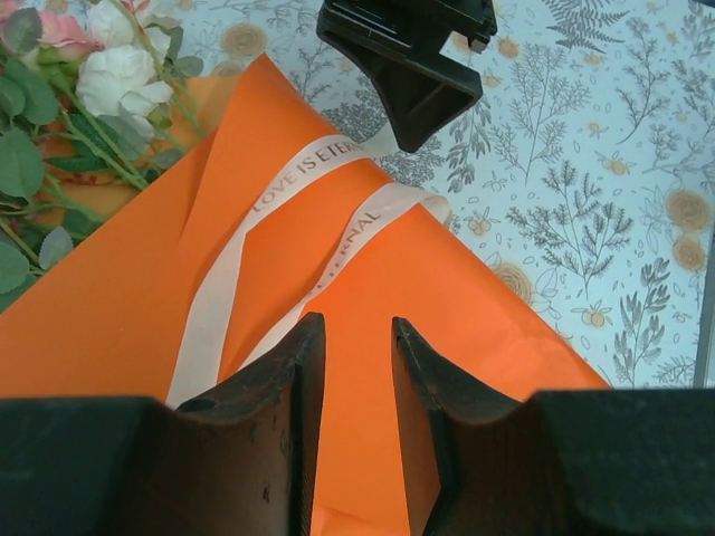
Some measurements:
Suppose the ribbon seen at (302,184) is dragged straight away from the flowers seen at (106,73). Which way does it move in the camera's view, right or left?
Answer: right
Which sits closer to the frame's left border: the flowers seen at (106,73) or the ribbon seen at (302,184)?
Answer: the flowers
